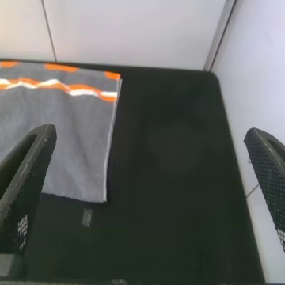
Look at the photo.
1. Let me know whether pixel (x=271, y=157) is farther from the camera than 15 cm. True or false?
False
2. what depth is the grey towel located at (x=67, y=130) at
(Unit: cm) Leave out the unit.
54.0
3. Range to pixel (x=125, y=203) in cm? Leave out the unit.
46.9
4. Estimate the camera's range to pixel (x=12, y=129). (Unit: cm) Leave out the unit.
53.1
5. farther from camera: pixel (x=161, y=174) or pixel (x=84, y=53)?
pixel (x=84, y=53)
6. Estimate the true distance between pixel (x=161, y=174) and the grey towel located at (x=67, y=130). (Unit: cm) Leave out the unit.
21.8
